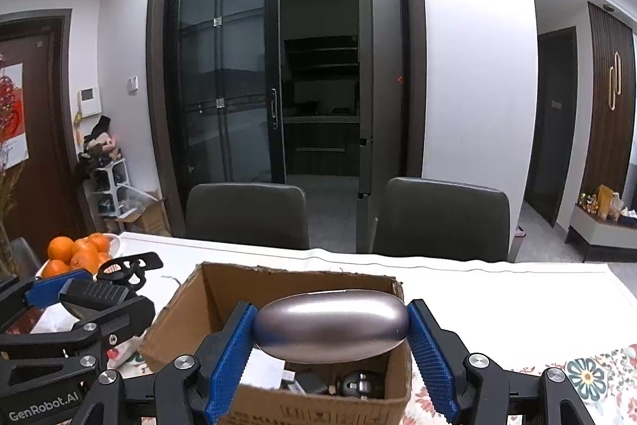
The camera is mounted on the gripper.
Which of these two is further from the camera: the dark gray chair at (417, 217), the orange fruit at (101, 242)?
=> dark gray chair
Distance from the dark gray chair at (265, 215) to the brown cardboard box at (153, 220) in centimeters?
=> 133.3
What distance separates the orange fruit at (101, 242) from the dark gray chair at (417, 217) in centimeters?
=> 81.4
